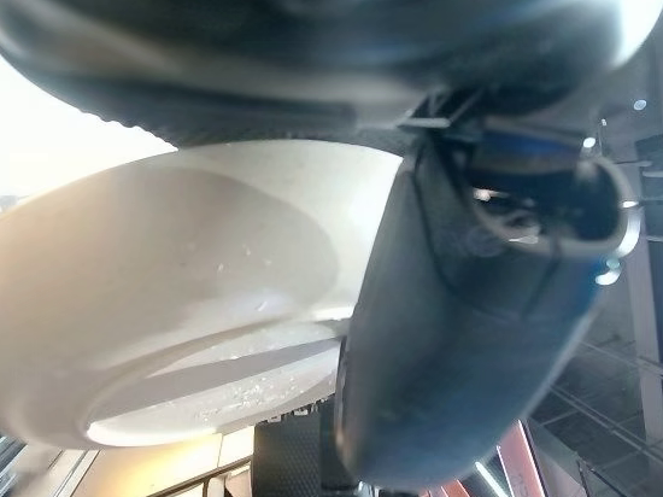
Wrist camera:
- The surface at 89,416 vs the surface at 13,244, which is nearer the lens?
= surface at 13,244
